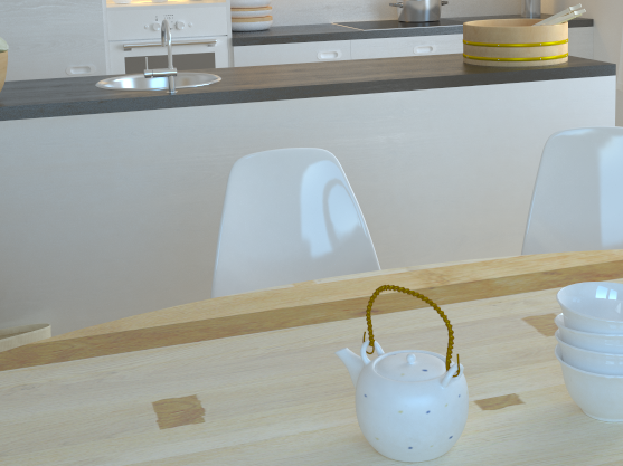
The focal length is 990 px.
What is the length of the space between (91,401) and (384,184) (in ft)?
5.99

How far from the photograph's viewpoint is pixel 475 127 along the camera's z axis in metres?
3.23

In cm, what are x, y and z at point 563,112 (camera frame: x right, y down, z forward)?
(86, -41, 331)

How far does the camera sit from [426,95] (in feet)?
10.3

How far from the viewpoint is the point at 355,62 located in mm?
3606

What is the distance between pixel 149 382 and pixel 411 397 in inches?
18.8

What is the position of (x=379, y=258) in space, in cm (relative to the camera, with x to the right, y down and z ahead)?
(22, 8, 326)

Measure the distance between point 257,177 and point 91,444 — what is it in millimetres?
1057

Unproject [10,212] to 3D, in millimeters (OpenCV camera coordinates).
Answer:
(-858, -62, 2895)

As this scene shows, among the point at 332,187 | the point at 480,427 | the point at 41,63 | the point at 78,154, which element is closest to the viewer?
the point at 480,427

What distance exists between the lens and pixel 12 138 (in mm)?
2840

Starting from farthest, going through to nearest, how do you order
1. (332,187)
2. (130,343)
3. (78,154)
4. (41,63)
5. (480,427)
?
(41,63), (78,154), (332,187), (130,343), (480,427)

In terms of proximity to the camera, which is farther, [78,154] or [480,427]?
[78,154]

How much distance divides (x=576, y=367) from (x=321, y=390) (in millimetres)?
376

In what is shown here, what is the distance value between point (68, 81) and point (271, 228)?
1304 mm

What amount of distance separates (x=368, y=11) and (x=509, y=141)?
243 cm

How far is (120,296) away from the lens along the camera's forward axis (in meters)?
3.05

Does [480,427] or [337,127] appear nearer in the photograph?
[480,427]

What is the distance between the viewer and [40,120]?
9.34ft

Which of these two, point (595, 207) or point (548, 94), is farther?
point (548, 94)

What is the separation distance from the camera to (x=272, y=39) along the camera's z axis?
4787 millimetres

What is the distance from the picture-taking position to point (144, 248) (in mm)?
3031

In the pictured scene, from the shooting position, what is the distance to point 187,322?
1782 mm
